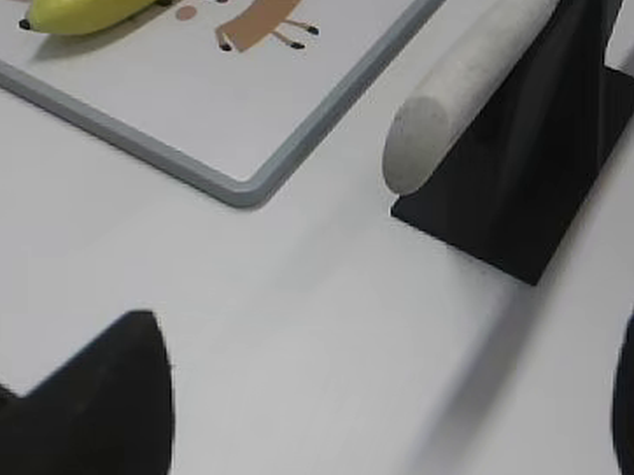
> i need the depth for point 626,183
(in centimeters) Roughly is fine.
42
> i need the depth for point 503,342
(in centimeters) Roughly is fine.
37
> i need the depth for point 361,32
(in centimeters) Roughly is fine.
48
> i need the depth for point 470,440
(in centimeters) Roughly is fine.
35
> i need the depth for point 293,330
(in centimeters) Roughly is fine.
38
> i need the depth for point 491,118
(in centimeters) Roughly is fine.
33
